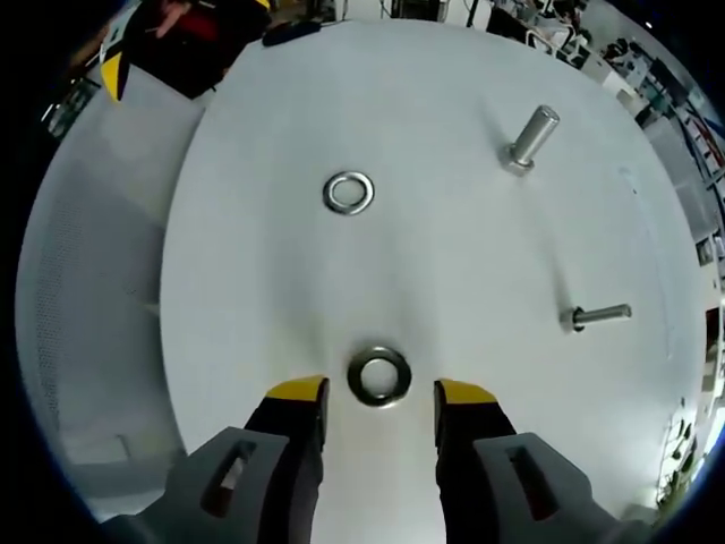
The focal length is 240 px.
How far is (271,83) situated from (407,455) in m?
0.37

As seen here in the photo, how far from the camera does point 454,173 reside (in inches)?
6.18

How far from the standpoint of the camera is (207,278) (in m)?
0.14

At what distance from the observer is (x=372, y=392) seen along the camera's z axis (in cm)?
12.2

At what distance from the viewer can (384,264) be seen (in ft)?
0.46

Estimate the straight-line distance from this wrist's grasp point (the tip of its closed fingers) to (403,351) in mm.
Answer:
25

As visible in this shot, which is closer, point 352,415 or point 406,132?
point 352,415

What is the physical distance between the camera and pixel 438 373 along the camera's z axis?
12.4 cm

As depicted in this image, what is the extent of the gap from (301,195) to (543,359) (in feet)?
0.65

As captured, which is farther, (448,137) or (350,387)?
(448,137)

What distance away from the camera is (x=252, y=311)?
0.13 metres

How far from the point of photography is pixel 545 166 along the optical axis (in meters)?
0.16

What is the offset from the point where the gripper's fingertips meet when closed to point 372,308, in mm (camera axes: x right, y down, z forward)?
(-3, -44, 8)

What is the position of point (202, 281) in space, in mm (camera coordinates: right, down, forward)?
(-117, 3, 138)

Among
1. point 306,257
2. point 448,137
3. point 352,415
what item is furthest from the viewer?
point 448,137

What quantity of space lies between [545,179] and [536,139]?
53 millimetres

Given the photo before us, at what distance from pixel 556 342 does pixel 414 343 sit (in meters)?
0.11

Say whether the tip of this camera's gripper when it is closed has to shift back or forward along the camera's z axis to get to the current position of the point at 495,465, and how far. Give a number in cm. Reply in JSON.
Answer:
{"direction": "back", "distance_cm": 8.3}

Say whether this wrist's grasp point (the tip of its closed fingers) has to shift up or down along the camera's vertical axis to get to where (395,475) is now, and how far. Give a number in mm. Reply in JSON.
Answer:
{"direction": "down", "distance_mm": 57}

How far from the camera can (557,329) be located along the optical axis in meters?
0.13

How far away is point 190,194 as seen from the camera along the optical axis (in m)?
0.16

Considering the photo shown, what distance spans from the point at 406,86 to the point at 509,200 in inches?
6.13

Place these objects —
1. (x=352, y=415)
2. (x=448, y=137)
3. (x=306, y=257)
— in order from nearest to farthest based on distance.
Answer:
(x=352, y=415) → (x=306, y=257) → (x=448, y=137)

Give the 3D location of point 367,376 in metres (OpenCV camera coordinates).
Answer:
(-0.002, 0.054, 0.124)

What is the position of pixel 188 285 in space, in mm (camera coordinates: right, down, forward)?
(-131, 6, 137)

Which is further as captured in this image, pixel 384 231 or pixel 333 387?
pixel 384 231

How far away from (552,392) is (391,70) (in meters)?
0.34
